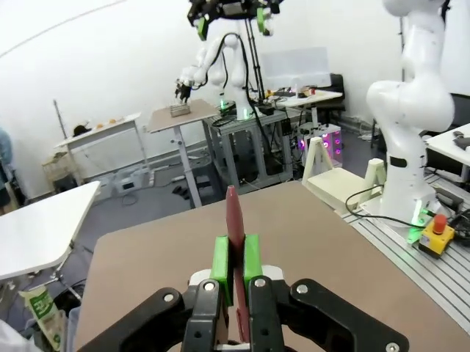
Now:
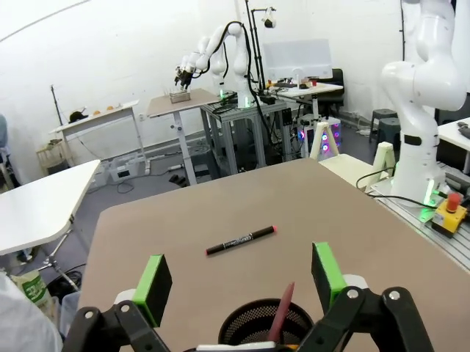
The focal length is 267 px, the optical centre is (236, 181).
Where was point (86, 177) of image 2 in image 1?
[85, 201]
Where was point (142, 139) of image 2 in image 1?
[146, 150]
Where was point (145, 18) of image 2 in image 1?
[144, 30]
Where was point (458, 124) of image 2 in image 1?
[454, 133]
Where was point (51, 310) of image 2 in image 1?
[58, 324]
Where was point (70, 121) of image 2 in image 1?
[74, 134]
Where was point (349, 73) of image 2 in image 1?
[351, 78]
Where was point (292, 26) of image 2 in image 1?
[291, 32]
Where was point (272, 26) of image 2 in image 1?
[269, 34]
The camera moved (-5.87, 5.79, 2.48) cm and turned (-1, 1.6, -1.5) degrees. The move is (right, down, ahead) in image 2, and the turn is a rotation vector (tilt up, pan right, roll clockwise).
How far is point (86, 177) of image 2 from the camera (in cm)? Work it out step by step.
Match in image 1: (85, 201)
Lens distortion: too large to triangulate
Depth: about 90.1 cm
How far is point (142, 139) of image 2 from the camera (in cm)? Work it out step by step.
Match in image 1: (146, 150)
Lens distortion: too large to triangulate
Depth: about 403.2 cm
